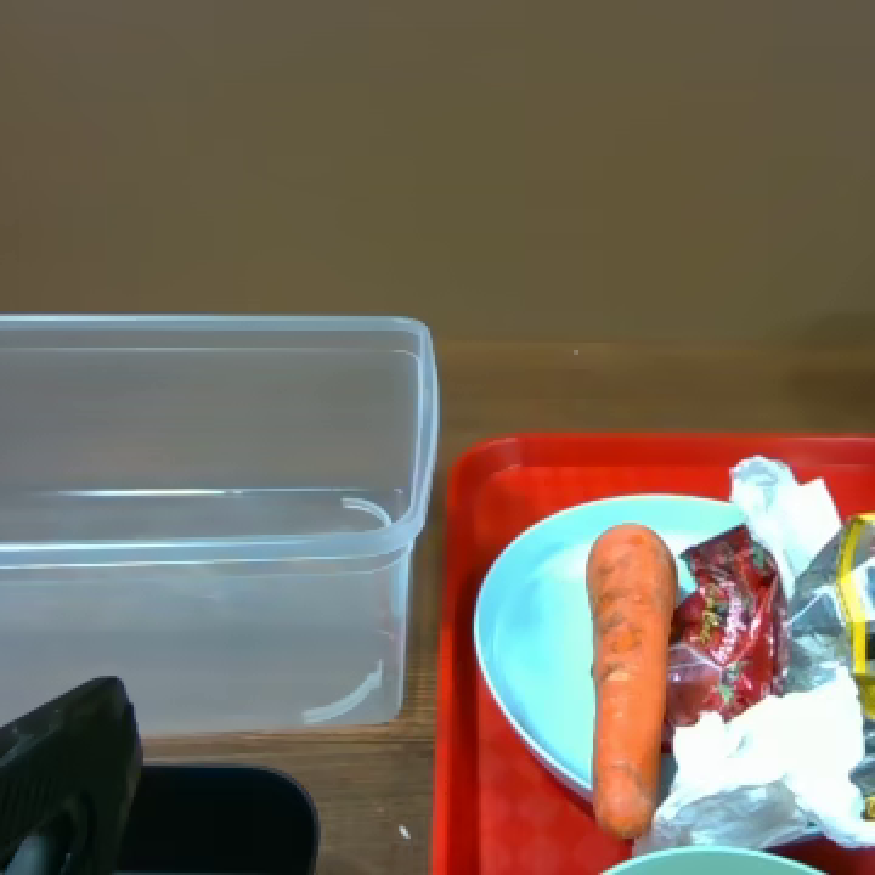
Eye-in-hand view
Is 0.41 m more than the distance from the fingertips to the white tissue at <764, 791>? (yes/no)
yes

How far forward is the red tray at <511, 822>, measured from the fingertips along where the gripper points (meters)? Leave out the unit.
0.112

